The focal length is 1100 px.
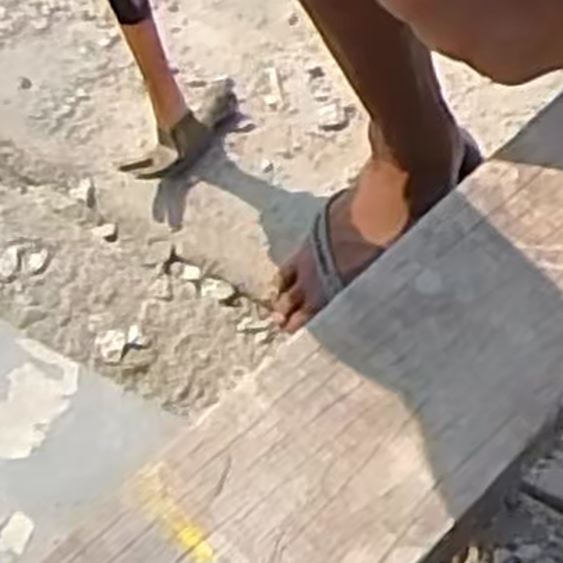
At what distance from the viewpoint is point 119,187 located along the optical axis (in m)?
0.91

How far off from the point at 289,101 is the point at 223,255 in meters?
0.16

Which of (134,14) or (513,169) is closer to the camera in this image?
(513,169)

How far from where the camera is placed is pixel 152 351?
72.8 centimetres

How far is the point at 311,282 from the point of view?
0.79 m

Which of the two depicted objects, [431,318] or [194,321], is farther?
[194,321]

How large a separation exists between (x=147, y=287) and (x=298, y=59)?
305mm

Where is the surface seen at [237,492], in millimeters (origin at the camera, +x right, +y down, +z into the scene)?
(-19, 92, 485)

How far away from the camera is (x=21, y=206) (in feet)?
2.65

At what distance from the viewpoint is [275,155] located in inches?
35.53

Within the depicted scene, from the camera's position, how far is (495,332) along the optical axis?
52.3 centimetres

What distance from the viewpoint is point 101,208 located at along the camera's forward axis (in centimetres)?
90.5

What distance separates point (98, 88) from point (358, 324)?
0.51 meters

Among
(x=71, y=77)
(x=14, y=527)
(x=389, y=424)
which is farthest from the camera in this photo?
(x=71, y=77)

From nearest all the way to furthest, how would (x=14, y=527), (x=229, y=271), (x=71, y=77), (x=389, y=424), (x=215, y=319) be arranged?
1. (x=389, y=424)
2. (x=14, y=527)
3. (x=215, y=319)
4. (x=229, y=271)
5. (x=71, y=77)

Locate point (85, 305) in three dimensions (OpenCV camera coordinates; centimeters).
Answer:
(-13.1, 1.6, 75.0)

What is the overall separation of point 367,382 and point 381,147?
29.9 cm

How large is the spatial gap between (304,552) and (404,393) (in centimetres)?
8.8

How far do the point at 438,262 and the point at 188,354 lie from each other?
0.23 meters

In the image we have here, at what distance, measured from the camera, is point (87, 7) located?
1017mm

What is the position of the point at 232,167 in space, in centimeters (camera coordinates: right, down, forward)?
(-4.0, -9.3, 89.9)

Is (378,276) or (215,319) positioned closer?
(378,276)

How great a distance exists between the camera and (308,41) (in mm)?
970
